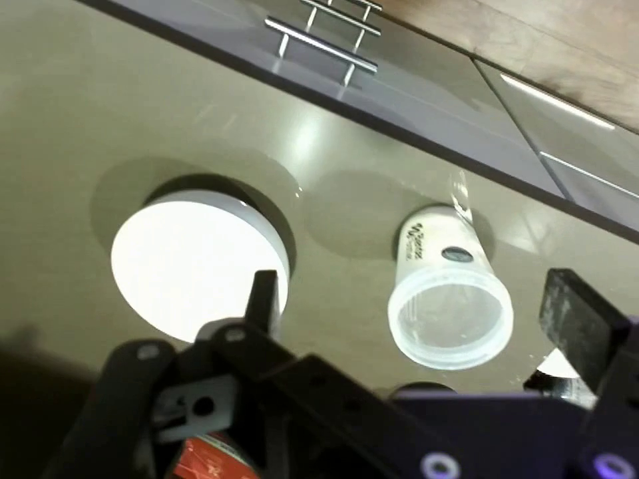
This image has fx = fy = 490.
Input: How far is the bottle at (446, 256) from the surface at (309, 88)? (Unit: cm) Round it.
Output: ~20 centimeters
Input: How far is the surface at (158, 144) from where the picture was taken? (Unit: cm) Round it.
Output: ~46 centimeters
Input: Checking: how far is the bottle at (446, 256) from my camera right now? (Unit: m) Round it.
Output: ~0.38 meters
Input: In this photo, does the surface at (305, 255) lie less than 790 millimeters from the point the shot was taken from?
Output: yes
